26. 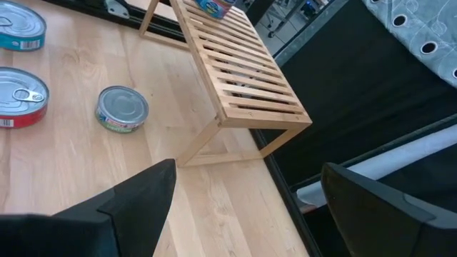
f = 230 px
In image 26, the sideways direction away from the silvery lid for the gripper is right.
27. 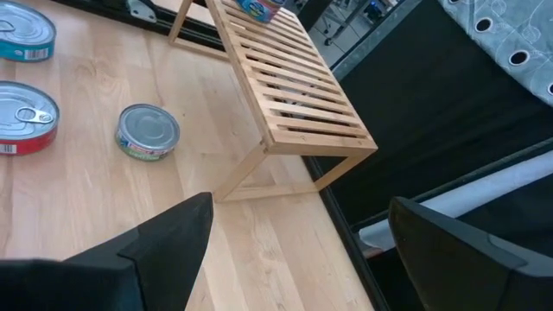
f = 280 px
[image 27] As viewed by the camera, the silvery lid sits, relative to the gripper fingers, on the left.
